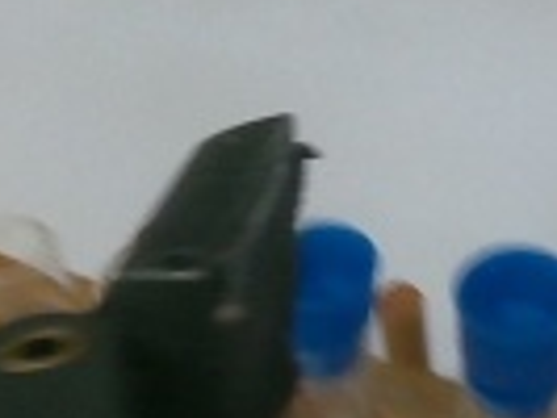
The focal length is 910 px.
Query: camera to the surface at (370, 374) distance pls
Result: 0.155m.
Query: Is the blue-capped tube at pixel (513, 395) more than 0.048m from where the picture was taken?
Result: Yes.
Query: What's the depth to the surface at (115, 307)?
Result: 0.075m.
